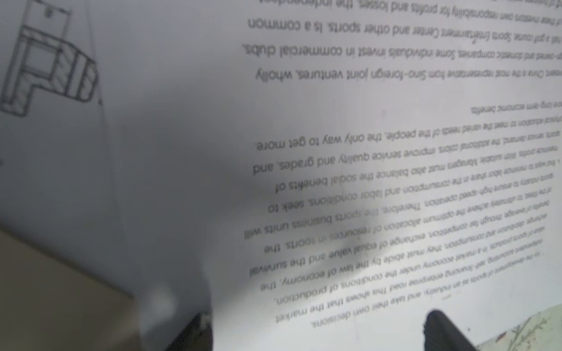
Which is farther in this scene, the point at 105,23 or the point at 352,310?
the point at 352,310

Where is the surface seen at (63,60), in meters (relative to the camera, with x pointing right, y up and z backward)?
(-0.049, 0.025, -0.075)

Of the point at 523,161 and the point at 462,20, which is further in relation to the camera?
the point at 523,161

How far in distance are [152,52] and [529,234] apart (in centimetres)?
17.4

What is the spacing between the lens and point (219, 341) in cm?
10.7

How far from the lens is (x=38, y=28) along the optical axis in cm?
7.3

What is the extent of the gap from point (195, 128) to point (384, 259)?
0.082m

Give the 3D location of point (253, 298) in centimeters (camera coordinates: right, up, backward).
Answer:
(-0.8, -3.8, -10.6)

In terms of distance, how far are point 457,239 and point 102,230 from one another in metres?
0.128

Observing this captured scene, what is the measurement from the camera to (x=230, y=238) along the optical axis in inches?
3.86

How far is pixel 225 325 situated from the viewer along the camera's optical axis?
0.106 meters

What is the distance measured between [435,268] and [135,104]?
123mm

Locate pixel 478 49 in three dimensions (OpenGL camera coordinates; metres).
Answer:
(0.073, 0.043, -0.102)

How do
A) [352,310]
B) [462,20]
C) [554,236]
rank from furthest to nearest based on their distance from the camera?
[554,236]
[352,310]
[462,20]

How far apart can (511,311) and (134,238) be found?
0.578ft

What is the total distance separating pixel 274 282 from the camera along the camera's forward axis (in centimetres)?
10.6

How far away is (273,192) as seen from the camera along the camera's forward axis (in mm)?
98

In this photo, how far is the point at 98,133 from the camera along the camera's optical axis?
3.21 inches

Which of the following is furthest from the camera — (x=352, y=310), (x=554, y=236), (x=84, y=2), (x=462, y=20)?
(x=554, y=236)

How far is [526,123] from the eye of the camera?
11.9 centimetres

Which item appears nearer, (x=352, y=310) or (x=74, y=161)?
(x=74, y=161)

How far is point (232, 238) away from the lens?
9.8 centimetres

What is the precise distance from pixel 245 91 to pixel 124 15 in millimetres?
32
